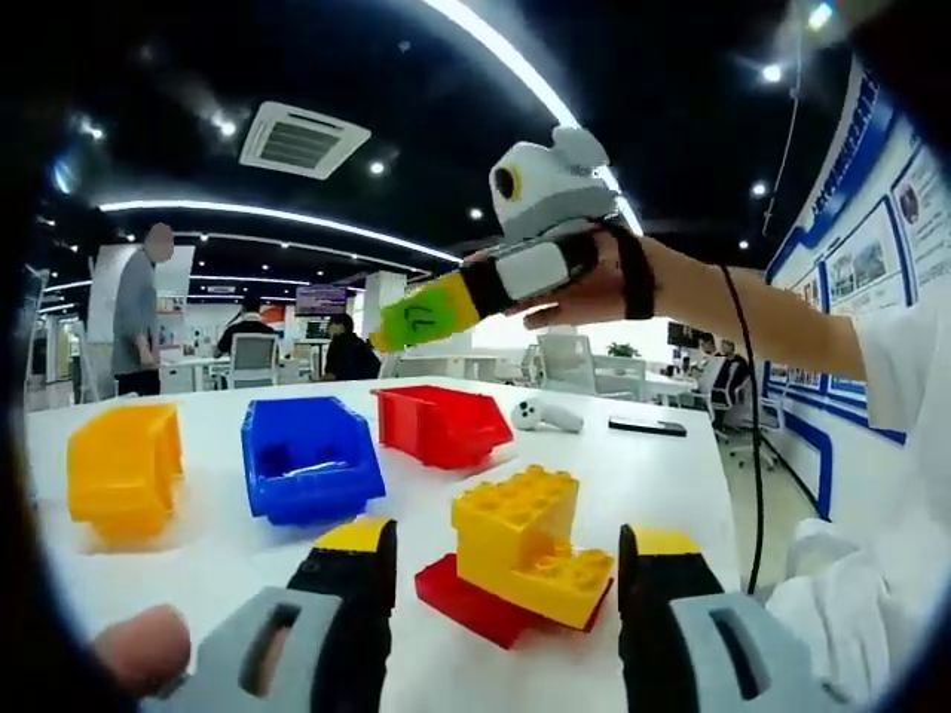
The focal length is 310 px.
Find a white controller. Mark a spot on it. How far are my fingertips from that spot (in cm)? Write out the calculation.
Where the fingertips would meet: at (489, 502), depth ≈ 12.4 cm
White controller: at (529, 412), depth ≈ 56.0 cm
Ahead = object depth - fingertip depth = 56.0 - 12.4 = 43.6 cm
Right of the fingertips ≈ 6.4 cm
Down from the fingertips ≈ 0.4 cm
Total distance = sqrt(ahead^2 + right^2 + down^2) = sqrt(43.6^2 + 6.4^2 + 0.4^2) = 44.1 cm
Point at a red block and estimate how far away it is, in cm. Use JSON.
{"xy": [486, 615], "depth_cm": 12.4}
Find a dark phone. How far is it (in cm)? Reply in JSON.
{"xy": [618, 422], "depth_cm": 61.2}
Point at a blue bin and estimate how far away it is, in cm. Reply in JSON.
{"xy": [302, 456], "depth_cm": 30.5}
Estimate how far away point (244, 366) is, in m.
1.941
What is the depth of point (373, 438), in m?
0.447
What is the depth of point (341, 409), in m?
0.296
